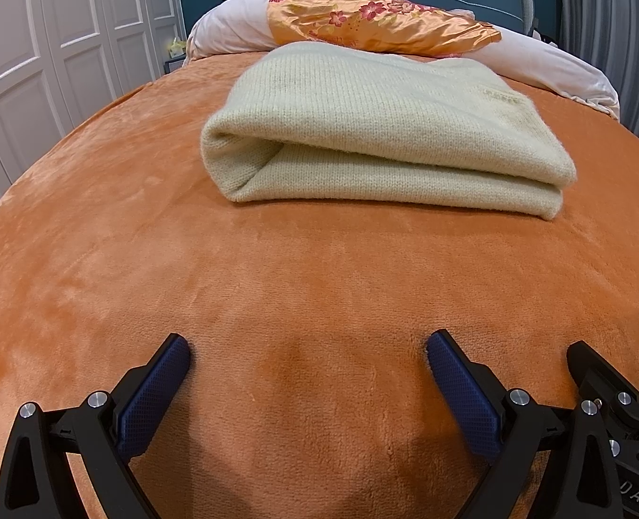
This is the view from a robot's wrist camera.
Q: What's the camera's distance to the folded cream sweater located at 382,128?
Options: 135 mm | 235 mm | 409 mm | 78 mm
A: 135 mm
Q: Estimate the distance from the camera to the spot at pixel 448,209.
Options: 164 mm | 237 mm
A: 164 mm
Q: Depth estimate for the orange blanket located at 117,269, please.
Options: 66 mm | 135 mm
A: 135 mm
Q: what is distance of the spot at pixel 126,52 to the camera
Options: 1019 mm | 497 mm
A: 1019 mm
Q: How much distance separates the camera from the spot at pixel 141,235?
Options: 109 mm | 154 mm
A: 154 mm
Q: How much distance separates the camera from the spot at pixel 164,271?
Options: 134 mm | 69 mm
A: 134 mm
